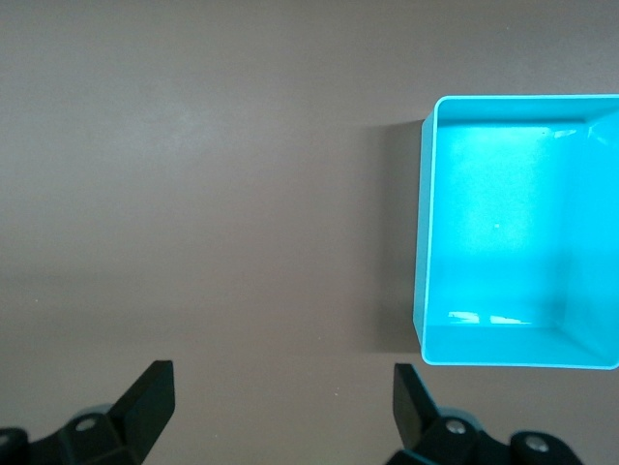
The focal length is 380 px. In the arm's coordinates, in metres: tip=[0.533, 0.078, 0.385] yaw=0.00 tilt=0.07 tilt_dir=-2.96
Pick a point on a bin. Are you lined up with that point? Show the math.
Bin: pixel (426, 243)
Spot straight below the gripper: (320, 240)
Offset right in the image ≈ 0.134 m
Offset up in the image ≈ 0.006 m
Image right, in the arm's axes = (cos(yaw), sin(yaw)) = (cos(0.00), sin(0.00)) = (1.000, 0.000)
Image up, in the arm's axes = (-sin(yaw), cos(yaw)) = (0.000, 1.000)
Move = offset right · image right + offset up · image up = 0.134 · (1.000, 0.000) + 0.006 · (0.000, 1.000) = (0.134, 0.006) m
Goal = tip + move = (0.533, 0.078) + (0.134, 0.006) = (0.667, 0.084) m
Distance to move = √(0.134² + 0.006²) = 0.134 m
Lined up (within 0.02 m)? 0.134 ≥ 0.02, so no
